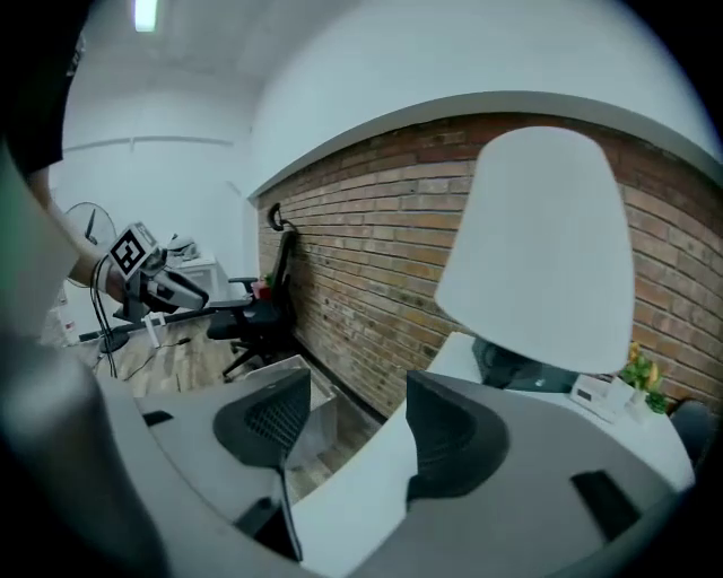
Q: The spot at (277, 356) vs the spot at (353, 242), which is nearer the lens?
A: the spot at (353, 242)
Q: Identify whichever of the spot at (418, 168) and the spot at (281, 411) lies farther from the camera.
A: the spot at (418, 168)
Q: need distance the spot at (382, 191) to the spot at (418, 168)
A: 6.8 inches
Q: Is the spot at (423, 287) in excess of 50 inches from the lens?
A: no
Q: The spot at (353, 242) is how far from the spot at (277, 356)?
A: 46.0 inches
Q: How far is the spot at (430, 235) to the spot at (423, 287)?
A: 7.3 inches
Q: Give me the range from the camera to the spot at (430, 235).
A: 21.6 inches
